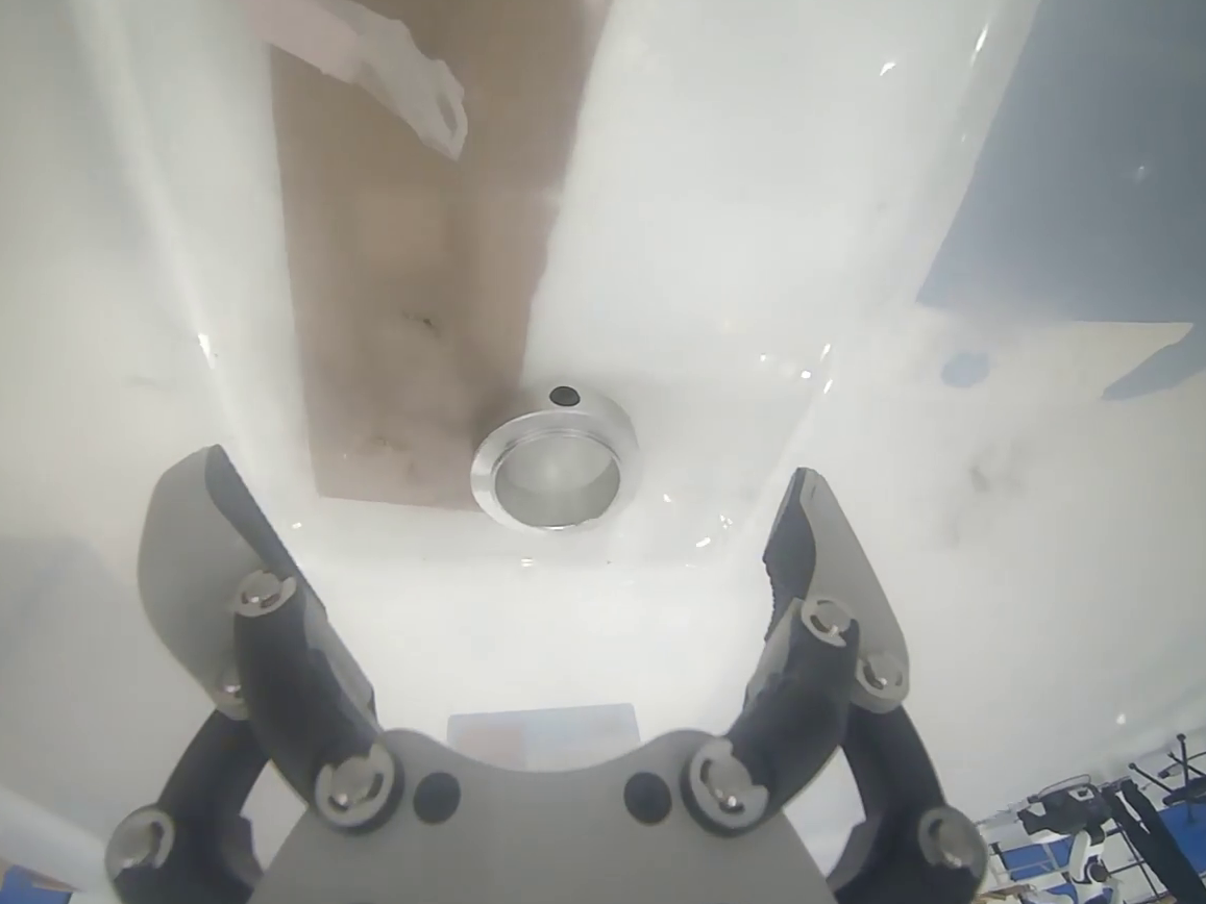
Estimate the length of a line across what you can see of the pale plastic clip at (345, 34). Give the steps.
Real span ≈ 1.4 cm
Edges: (321, 72), (364, 5)
Span in the image = √((364 - 321)² + (72 - 5)²) = 80 px
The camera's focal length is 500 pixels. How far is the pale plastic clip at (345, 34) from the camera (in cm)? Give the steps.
Depth = focal length · real span / span in the image = 500 · 1.4 / 80 = 8.8 cm
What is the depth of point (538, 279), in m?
0.12
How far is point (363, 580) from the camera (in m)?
0.20
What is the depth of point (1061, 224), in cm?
11.6
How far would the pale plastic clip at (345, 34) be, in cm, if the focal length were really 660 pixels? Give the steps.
Depth = focal length · real span / span in the image = 660 · 1.4 / 80 = 11.5 cm
